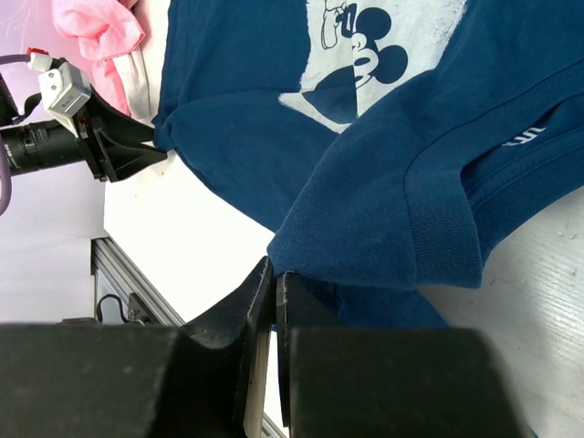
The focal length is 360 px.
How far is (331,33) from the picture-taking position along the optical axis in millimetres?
321

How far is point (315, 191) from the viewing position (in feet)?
0.532

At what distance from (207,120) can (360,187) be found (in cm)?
30.9

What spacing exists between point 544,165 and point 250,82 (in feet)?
0.992

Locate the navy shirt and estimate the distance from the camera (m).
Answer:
[383, 228], 0.157 m

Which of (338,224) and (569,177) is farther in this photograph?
(569,177)

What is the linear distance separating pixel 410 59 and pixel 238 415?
11.15 inches

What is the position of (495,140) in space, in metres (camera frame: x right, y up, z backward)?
(0.118, 0.048, -0.206)

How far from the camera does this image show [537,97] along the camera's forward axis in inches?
8.03

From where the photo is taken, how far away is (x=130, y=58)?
1.900 feet

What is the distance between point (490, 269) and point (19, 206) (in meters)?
0.835

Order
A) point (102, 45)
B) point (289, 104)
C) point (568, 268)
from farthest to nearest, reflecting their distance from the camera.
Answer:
point (102, 45) → point (289, 104) → point (568, 268)

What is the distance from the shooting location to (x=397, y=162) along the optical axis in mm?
185

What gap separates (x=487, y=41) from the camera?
215 millimetres

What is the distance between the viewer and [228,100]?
1.333 feet

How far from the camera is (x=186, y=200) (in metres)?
0.532

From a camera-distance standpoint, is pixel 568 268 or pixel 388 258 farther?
pixel 568 268

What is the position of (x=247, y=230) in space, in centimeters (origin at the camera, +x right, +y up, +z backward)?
(-5.4, -0.7, -43.6)
